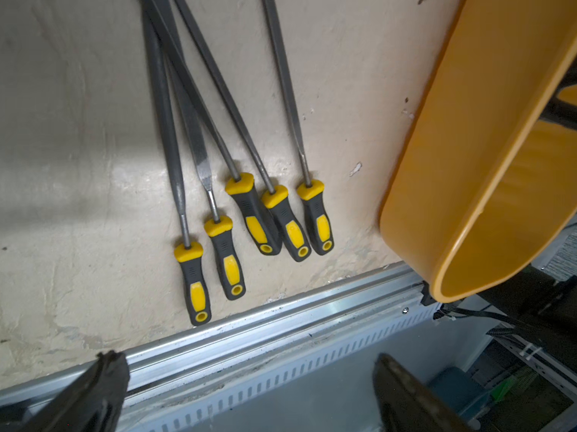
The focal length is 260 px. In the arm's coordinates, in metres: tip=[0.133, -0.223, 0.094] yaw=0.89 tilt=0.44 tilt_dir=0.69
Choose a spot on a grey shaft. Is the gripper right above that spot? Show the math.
Grey shaft: at (287, 100)
Going straight down, the gripper lands at: (200, 253)
Error right in the picture ≈ 0.055 m
Error up in the picture ≈ 0.073 m
Picture right, in the arm's axes = (cos(yaw), sin(yaw)) = (cos(0.89), sin(0.89)) = (0.629, 0.777)
Picture up, in the arm's axes = (-sin(yaw), cos(yaw)) = (-0.777, 0.629)
Move = error right * picture right + error up * picture up = 0.055 * (0.629, 0.777) + 0.073 * (-0.777, 0.629) = (-0.022, 0.089) m
Goal = tip + move = (0.133, -0.223) + (-0.022, 0.089) = (0.111, -0.134) m
Distance to move = sqrt((-0.022)^2 + 0.089^2) = 0.092 m
Lined up (within 0.02 m)? 0.092 >= 0.02, so no
